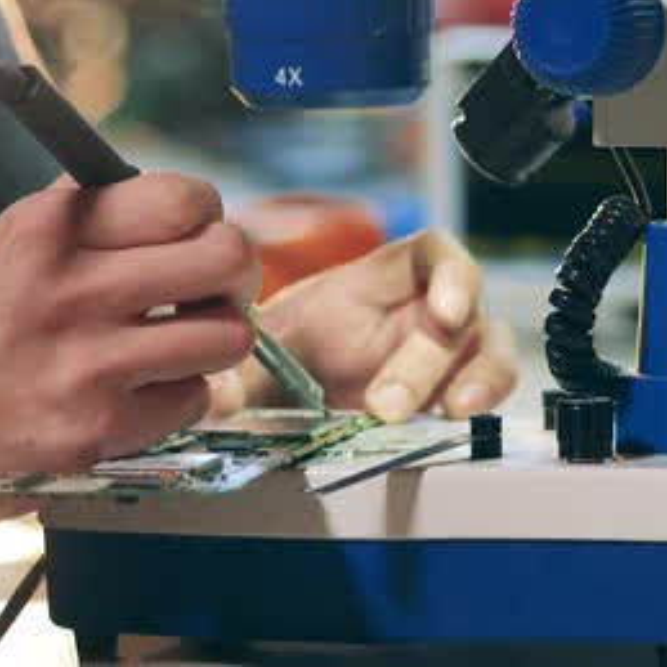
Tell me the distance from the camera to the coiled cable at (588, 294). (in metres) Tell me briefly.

1.135 metres, roughly.

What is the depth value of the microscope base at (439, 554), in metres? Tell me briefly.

1.109 metres from the camera.

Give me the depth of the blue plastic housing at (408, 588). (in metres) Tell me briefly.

Somewhere near 1.113 metres.

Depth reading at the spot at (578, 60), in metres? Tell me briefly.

About 1.096 metres.

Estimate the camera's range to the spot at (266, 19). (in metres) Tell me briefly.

Looks like 1.144 metres.

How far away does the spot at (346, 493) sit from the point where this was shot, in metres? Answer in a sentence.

The spot at (346, 493) sits about 1.113 metres away.

